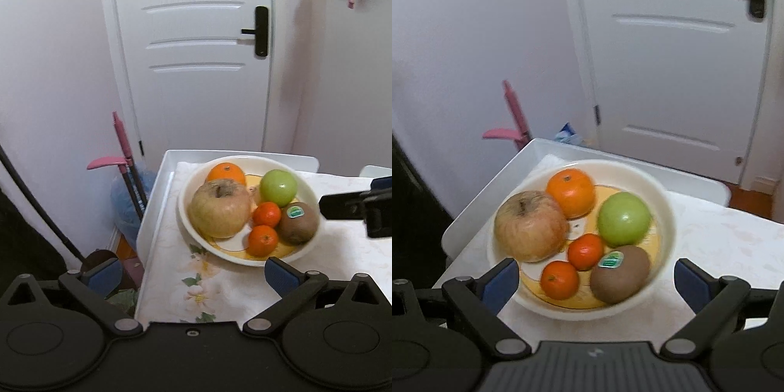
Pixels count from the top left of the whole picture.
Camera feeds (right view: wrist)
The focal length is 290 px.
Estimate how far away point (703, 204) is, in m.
0.324
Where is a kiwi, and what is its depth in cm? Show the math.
Location: (619, 274)
Opposite edges: (591, 292), (648, 257)
Apparent span = √((648 − 591)² + (292 − 257)²) = 67 px
Real span ≈ 5.9 cm
Depth = focal length × real span / apparent span = 290 × 5.9 / 67 = 25.5 cm
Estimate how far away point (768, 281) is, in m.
0.249
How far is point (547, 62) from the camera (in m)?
1.062
